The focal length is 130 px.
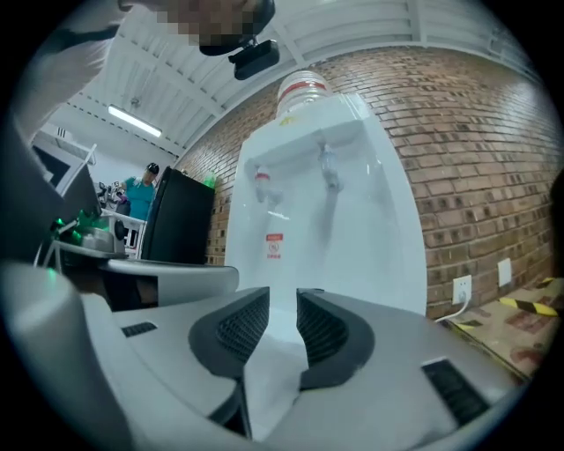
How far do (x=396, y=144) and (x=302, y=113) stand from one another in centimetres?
49.3

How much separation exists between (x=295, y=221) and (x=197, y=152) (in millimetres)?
2104

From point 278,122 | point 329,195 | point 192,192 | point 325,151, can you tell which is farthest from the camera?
point 192,192

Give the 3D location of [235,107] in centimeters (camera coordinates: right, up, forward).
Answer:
(-61.8, 152.7, 138.5)

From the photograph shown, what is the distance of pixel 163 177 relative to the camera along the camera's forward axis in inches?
25.02

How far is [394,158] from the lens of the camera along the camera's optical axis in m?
0.127

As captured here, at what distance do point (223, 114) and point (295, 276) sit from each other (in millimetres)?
2339

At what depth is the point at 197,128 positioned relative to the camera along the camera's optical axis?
2024 mm

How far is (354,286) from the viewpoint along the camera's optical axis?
0.489ft

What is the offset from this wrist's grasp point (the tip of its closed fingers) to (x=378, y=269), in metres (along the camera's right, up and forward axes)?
(0.124, -0.004, 0.030)

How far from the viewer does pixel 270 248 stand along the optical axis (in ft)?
0.743

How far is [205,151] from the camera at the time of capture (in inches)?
55.23

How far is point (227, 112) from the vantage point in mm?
1476

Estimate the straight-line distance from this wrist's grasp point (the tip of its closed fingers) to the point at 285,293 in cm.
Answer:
10.7

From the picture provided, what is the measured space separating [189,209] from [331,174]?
90.9 cm

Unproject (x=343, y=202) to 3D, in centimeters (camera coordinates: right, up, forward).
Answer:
(8.9, 2.9, 18.3)

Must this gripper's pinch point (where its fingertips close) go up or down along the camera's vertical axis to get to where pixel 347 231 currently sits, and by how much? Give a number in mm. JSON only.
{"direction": "up", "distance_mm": 41}

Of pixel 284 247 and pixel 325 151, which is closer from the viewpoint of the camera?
pixel 325 151

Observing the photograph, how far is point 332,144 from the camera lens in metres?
0.204

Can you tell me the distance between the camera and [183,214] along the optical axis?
0.734m

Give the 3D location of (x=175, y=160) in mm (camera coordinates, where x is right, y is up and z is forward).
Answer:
(-2541, 1466, 2509)

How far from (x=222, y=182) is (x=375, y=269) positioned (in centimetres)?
106.9

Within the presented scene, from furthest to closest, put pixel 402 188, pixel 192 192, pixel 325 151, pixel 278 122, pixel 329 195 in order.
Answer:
pixel 192 192
pixel 278 122
pixel 329 195
pixel 325 151
pixel 402 188

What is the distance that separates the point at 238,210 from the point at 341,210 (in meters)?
0.190

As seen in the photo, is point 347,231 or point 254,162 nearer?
point 347,231

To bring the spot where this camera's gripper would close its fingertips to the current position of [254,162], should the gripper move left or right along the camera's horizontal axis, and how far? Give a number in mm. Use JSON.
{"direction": "left", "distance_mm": 53}
